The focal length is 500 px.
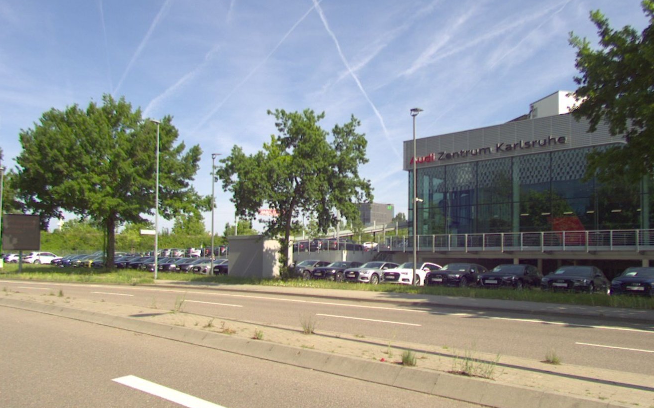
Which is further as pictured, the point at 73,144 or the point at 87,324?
the point at 73,144

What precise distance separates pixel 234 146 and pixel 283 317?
1410cm

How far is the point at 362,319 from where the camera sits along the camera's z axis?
11474 mm

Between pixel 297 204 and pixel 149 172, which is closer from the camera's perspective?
pixel 297 204

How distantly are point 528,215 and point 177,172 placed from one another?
3521cm

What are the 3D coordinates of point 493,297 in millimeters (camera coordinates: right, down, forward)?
(5863, 3203, 17493)

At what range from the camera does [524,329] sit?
10128 millimetres

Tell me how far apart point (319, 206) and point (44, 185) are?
25536 mm

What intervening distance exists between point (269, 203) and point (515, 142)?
21126 millimetres

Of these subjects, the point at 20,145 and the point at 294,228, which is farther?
the point at 20,145

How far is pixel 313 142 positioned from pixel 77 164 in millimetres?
19074

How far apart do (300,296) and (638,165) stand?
1336 centimetres

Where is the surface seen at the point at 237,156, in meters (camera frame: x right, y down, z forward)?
(-4.26, -2.18, 23.86)

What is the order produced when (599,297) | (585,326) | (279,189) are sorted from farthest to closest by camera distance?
(279,189)
(599,297)
(585,326)

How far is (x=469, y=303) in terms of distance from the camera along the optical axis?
16.1 meters

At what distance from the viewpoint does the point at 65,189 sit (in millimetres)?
33992

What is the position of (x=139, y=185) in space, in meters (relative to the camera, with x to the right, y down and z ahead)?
(-13.54, -1.29, 35.99)

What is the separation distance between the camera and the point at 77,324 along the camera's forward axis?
9.57 meters

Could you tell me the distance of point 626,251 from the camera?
32058 millimetres

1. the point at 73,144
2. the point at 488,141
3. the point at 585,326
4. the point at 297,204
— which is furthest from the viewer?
the point at 488,141

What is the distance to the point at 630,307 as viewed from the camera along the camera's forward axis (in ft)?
47.5

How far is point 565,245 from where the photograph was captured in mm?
32796

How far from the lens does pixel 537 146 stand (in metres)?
36.2
